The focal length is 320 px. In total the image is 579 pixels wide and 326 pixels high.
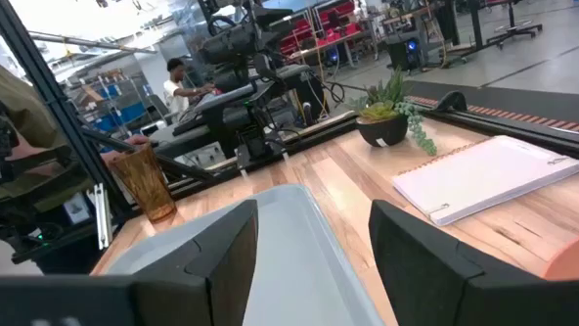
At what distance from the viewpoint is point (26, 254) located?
721 mm

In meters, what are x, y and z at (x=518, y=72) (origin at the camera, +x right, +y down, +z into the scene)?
(2.304, -0.904, 3.194)

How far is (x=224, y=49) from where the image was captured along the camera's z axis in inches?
26.42

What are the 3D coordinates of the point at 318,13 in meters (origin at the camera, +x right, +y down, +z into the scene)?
(0.426, -2.211, 4.684)

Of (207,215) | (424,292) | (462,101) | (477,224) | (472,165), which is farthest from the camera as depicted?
(462,101)

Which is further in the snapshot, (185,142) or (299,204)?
(185,142)

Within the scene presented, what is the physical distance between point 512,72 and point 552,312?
397.9 cm

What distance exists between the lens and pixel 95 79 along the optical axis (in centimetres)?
424.8

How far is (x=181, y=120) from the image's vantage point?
52.27 inches

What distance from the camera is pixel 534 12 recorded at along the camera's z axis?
4.658 metres

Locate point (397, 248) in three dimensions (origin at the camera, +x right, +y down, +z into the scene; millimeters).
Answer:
(28, 22, 84)

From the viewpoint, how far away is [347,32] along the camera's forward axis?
479.2 cm

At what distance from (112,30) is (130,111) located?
3.511 feet

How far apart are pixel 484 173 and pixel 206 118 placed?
0.966 meters

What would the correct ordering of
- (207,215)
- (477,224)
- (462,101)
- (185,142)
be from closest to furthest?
1. (477,224)
2. (207,215)
3. (462,101)
4. (185,142)

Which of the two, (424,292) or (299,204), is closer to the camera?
(424,292)

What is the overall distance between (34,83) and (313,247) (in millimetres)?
658

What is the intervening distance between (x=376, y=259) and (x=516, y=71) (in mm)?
3968

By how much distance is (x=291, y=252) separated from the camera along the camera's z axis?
415 mm

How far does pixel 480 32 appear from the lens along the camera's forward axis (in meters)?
4.301

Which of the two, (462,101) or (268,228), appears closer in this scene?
(268,228)

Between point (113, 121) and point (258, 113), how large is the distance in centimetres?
436.5

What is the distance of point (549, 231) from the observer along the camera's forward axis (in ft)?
0.994
